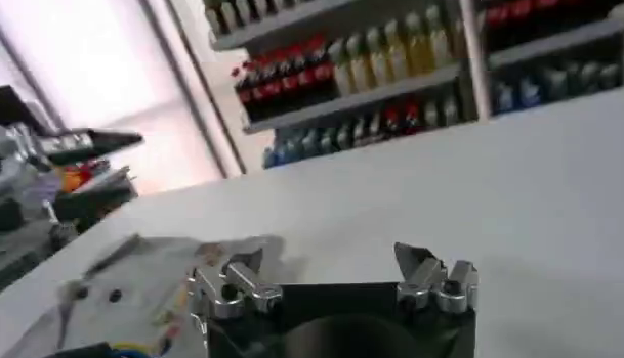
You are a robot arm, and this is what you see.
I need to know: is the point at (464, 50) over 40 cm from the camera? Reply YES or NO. YES
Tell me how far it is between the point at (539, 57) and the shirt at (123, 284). 146 cm
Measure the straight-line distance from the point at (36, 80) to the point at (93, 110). 47 cm
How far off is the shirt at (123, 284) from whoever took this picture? 42 cm
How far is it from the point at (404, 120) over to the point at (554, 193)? 102 cm
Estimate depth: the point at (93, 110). 251 cm
